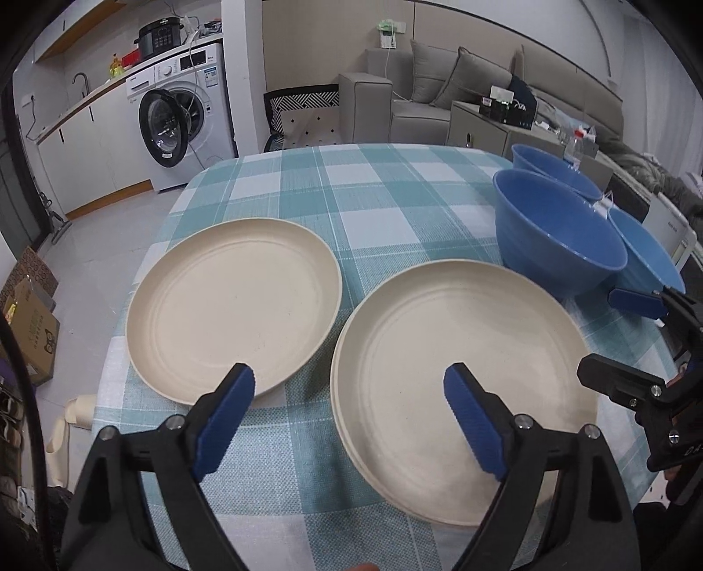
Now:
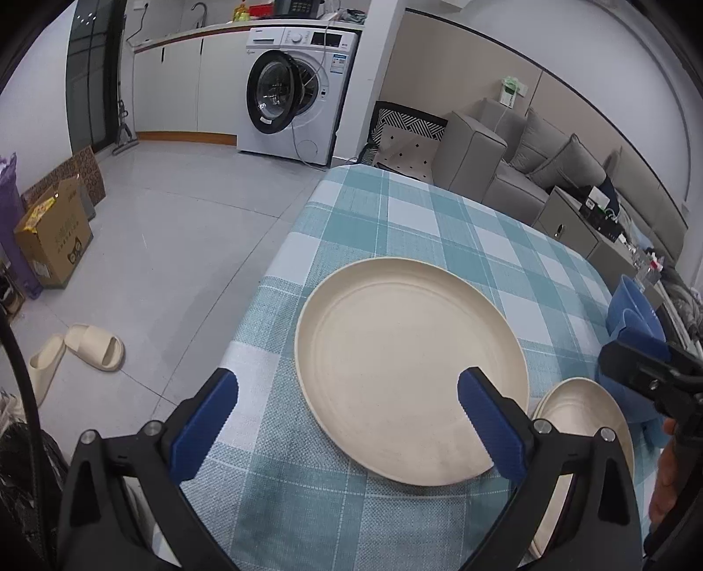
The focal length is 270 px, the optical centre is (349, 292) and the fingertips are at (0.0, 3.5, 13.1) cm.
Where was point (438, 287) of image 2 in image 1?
[253, 235]
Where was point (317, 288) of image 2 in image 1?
[142, 281]
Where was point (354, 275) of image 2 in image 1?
[177, 257]
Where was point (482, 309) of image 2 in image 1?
[297, 236]
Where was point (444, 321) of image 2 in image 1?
[261, 261]
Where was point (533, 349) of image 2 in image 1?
[386, 253]
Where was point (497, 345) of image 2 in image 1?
[314, 262]
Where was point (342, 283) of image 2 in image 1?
[167, 268]
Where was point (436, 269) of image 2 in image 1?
[251, 221]
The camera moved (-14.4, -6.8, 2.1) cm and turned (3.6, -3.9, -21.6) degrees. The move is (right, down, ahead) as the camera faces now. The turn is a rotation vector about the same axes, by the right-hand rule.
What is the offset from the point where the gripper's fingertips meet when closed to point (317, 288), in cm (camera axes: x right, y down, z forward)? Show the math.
Same point in image 1: (142, 281)
Lens distortion: too large to triangulate
Depth by eye ≈ 20.3 cm
Right of the camera = (x − centre x) × depth ÷ focal length = (317 − 349) × 20.3 ÷ 270 = -2.4 cm
Down from the camera = (y − centre y) × depth ÷ focal length = (288 − 292) × 20.3 ÷ 270 = -0.3 cm
Offset = (right, down, depth) − fingertips = (-2.4, -0.3, 20.3) − (0.0, 3.5, 13.1) = (-2.4, -3.8, 7.2) cm
Between the fingers? no
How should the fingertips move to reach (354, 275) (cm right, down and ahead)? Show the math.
Same point in image 1: (177, 257)
Lens distortion: too large to triangulate
Depth by eye ≈ 23.2 cm
Right of the camera = (x − centre x) × depth ÷ focal length = (354 − 349) × 23.2 ÷ 270 = 0.4 cm
Down from the camera = (y − centre y) × depth ÷ focal length = (275 − 292) × 23.2 ÷ 270 = -1.5 cm
Offset = (right, down, depth) − fingertips = (0.4, -1.5, 23.2) − (0.0, 3.5, 13.1) = (0.4, -5.0, 10.1) cm
Between the fingers? no
